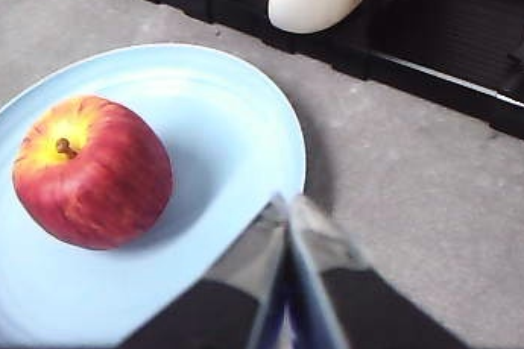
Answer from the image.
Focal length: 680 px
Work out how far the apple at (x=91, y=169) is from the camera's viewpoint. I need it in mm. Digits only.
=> 310
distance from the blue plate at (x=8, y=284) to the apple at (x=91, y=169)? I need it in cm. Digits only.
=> 9.0
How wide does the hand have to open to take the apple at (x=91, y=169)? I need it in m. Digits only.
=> 0.076
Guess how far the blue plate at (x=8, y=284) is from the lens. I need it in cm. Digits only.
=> 34.7
